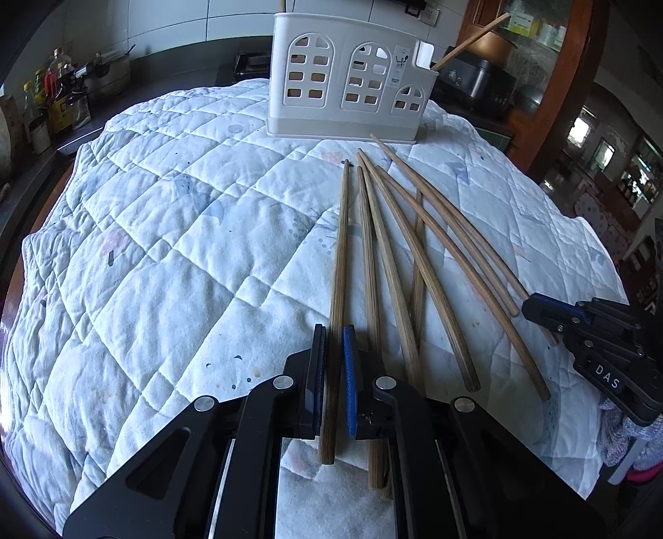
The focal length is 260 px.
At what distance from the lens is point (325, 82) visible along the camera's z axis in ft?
0.688

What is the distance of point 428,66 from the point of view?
235mm

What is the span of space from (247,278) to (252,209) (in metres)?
0.059

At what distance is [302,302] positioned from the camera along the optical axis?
13.7cm

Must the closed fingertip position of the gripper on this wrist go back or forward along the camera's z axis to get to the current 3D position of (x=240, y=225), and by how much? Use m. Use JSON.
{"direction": "forward", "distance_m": 0.033}

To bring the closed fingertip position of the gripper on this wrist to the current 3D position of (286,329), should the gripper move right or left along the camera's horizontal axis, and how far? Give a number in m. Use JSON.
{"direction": "left", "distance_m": 0.024}

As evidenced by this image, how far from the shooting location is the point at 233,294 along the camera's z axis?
134mm

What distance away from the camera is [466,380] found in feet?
0.374

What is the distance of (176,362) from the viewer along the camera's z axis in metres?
0.104

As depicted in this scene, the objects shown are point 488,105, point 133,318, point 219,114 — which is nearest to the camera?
point 133,318

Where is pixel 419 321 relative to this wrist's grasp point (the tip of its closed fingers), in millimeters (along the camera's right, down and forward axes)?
(49, -4, 8)

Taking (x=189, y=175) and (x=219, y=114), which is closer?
(x=189, y=175)

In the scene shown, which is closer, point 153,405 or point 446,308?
point 153,405

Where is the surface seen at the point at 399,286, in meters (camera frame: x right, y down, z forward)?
(0.038, 0.011, 0.147)

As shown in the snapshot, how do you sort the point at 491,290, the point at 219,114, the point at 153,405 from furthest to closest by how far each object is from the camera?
the point at 219,114 → the point at 491,290 → the point at 153,405

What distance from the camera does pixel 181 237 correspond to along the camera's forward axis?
0.150 metres

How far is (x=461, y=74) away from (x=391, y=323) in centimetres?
106.3

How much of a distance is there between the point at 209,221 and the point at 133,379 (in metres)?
0.115

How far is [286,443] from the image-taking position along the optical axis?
0.306 feet

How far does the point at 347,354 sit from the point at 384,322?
0.045 meters

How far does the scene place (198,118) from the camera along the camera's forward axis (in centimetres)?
27.4

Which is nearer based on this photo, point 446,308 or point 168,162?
point 446,308

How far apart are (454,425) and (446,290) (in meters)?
0.109

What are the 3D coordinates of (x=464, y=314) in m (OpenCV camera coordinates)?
(0.083, 0.029, 0.147)

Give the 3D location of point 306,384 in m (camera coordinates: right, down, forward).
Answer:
(-0.009, 0.039, 0.080)

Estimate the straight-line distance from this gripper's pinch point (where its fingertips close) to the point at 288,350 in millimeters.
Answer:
26

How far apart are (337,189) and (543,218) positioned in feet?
0.974
